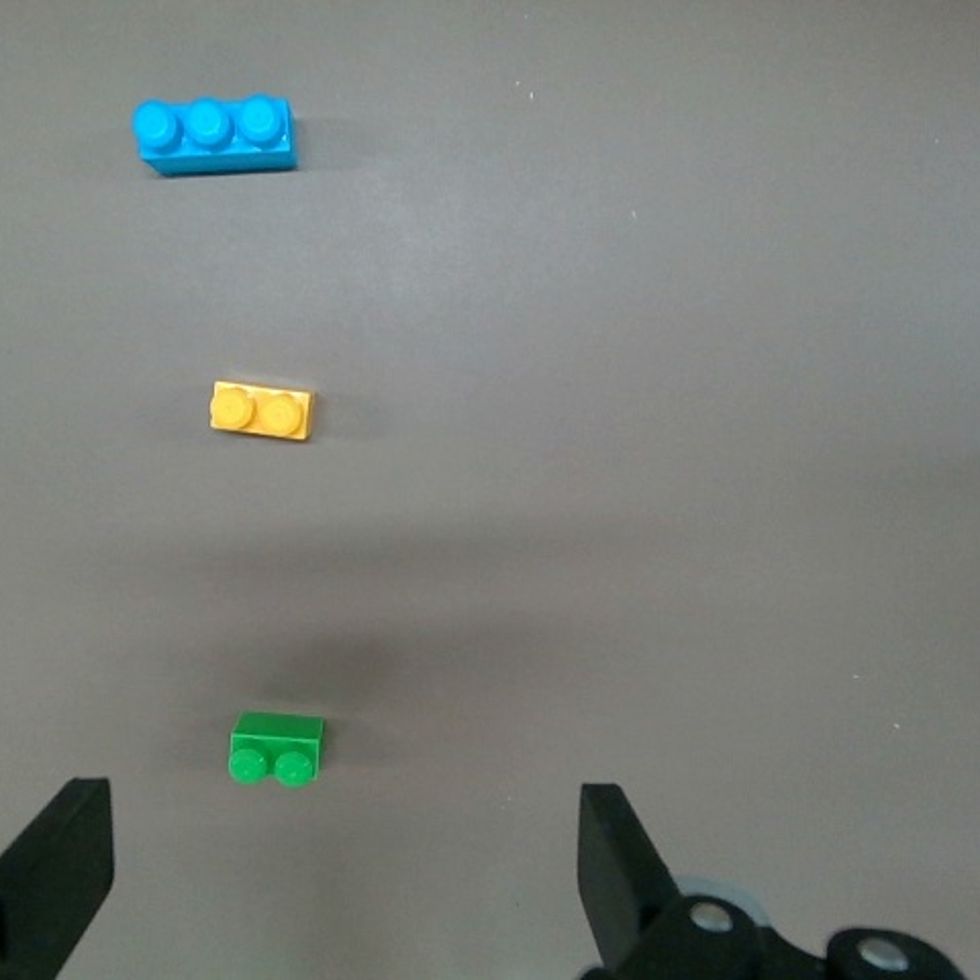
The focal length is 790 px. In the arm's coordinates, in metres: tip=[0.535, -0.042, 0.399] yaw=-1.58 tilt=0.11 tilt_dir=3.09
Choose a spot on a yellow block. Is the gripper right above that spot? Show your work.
Yellow block: pixel (252, 409)
Going straight down, the gripper lands at: (388, 474)
Offset right in the image ~ -0.086 m
Offset up in the image ~ 0.051 m
Image right, in the arm's axes = (cos(yaw), sin(yaw)) = (cos(-1.58), sin(-1.58)) = (-0.009, -1.000)
Image up, in the arm's axes = (-sin(yaw), cos(yaw)) = (1.000, -0.009)
Move = offset right * image right + offset up * image up = -0.086 * (-0.009, -1.000) + 0.051 * (1.000, -0.009) = (0.052, 0.086) m
Target = tip + move = (0.535, -0.042) + (0.052, 0.086) = (0.587, 0.044) m
Length of the move = sqrt(0.052**2 + 0.086**2) = 0.100 m
Lined up (within 0.02 m)? 0.100 >= 0.02, so no
